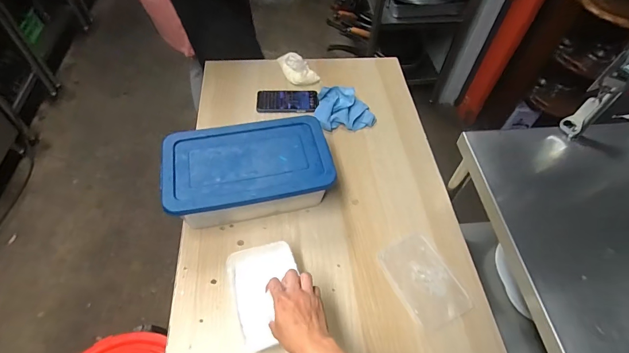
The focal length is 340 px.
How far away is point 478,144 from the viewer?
26.55 inches

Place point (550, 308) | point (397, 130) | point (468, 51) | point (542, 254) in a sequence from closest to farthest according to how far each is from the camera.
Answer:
point (550, 308) → point (542, 254) → point (397, 130) → point (468, 51)

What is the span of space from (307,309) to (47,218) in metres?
1.56

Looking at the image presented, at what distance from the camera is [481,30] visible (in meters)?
1.66

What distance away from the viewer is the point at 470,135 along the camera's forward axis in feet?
2.26

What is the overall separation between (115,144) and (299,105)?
1.26 meters

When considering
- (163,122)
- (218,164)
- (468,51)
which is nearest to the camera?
(218,164)

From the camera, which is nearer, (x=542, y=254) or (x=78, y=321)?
(x=542, y=254)

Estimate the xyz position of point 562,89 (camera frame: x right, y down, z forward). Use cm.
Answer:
(115.6, -40.5, 159.3)

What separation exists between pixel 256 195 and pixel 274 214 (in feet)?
0.32

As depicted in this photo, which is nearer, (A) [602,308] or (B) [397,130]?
(A) [602,308]

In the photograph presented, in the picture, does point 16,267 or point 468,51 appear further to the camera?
point 468,51

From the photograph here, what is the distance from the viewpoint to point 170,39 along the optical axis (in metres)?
1.10

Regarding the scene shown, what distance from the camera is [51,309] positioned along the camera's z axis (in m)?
1.30

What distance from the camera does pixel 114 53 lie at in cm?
214.9

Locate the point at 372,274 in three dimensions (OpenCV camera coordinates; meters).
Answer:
(0.116, 0.195, 0.682)

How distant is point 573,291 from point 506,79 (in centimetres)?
144.3

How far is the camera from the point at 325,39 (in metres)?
2.14

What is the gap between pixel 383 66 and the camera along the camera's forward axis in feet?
3.47

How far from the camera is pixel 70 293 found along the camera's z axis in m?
1.34

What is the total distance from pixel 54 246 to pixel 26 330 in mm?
342

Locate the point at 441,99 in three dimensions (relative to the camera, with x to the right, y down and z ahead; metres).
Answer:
(0.749, -0.457, 2.024)

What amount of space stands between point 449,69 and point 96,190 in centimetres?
186.7
